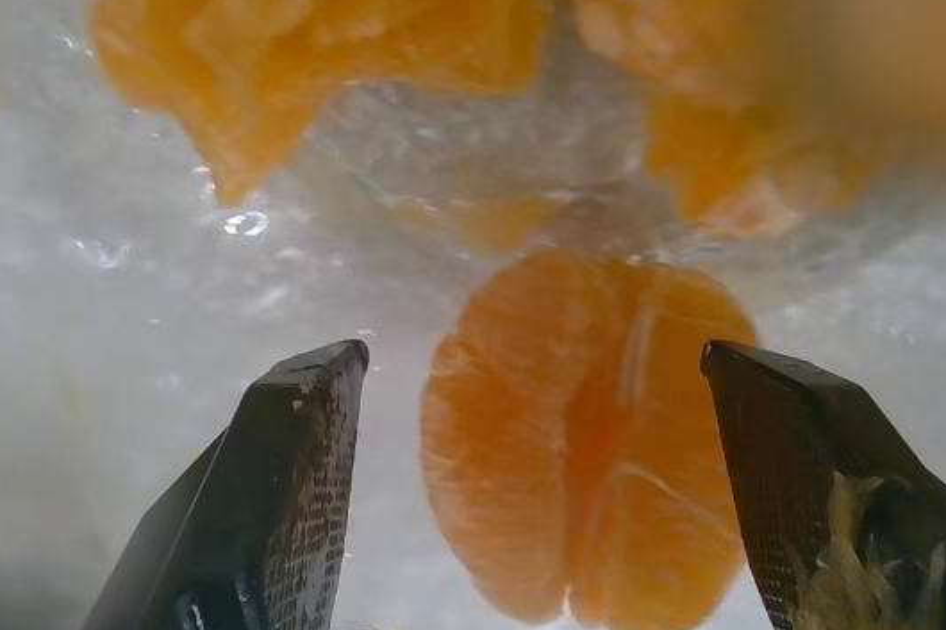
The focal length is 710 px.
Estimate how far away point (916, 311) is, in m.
0.118
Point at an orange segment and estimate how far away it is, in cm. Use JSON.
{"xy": [573, 470], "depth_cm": 10.2}
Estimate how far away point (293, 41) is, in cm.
7.2
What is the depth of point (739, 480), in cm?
8.9
